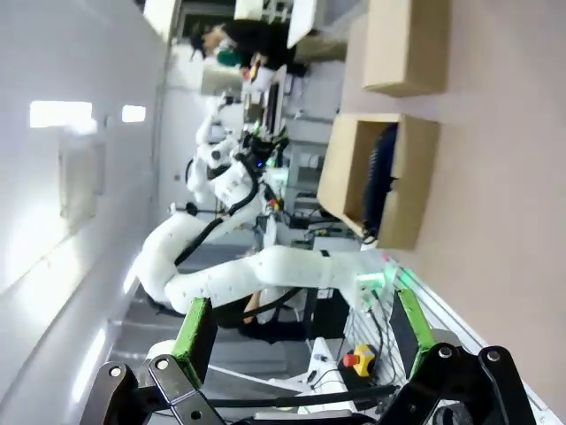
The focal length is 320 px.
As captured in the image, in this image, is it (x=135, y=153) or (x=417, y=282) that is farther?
(x=135, y=153)

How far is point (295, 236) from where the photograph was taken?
2.70 metres

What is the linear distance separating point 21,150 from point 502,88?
236.4cm

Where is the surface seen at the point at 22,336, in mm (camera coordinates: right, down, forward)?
(-1757, 789, 1569)

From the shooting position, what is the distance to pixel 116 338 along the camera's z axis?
3.36 metres

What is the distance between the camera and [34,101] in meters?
1.62

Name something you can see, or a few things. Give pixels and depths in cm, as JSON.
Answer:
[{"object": "box", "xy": [402, 208], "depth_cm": 54.2}]

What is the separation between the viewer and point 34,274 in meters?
1.80

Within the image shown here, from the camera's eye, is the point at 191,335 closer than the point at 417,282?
Yes

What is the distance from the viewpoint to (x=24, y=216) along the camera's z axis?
5.522ft

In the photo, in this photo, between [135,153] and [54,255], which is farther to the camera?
[135,153]

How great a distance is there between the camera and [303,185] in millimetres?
2425

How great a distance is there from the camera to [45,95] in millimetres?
1745

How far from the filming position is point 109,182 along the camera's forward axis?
3301mm

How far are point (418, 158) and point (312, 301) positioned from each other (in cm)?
201.4

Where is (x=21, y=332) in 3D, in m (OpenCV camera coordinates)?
(-1.758, 0.763, 1.567)

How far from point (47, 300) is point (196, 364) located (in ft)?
8.67

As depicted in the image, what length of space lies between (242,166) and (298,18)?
127.4 centimetres
